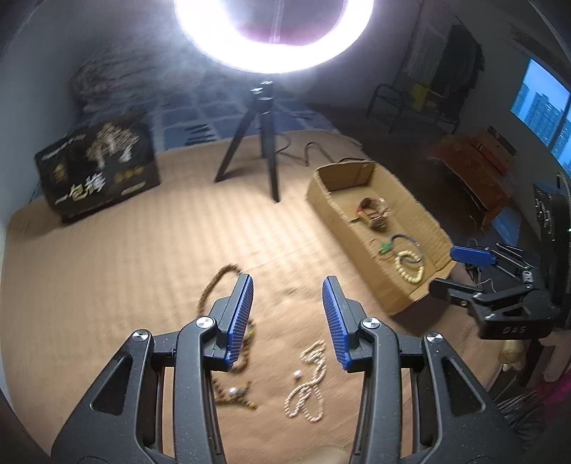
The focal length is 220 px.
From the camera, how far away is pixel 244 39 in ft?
0.684

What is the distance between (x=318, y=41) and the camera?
23.3cm

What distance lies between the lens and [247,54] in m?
0.227

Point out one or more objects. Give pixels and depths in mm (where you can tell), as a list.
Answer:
- cream pearl-bead necklace (308, 385)
- shallow brown cardboard box (321, 199): 344 mm

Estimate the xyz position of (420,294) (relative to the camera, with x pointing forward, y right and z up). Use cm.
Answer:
(26.9, 19.7, -10.1)

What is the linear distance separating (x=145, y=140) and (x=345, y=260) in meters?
0.388

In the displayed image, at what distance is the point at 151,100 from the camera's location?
2.155 ft

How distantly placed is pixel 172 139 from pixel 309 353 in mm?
569

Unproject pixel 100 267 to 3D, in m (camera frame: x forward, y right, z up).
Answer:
(0.241, -0.283, -0.064)

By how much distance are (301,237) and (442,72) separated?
2342 mm

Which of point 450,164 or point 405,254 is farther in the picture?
point 450,164

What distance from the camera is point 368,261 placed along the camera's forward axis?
10.96 inches

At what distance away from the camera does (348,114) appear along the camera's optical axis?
1.672 m

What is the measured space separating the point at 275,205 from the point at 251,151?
177 millimetres

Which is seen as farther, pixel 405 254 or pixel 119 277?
pixel 405 254

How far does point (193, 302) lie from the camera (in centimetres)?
25.0

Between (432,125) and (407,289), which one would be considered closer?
(407,289)

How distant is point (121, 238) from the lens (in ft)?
0.922
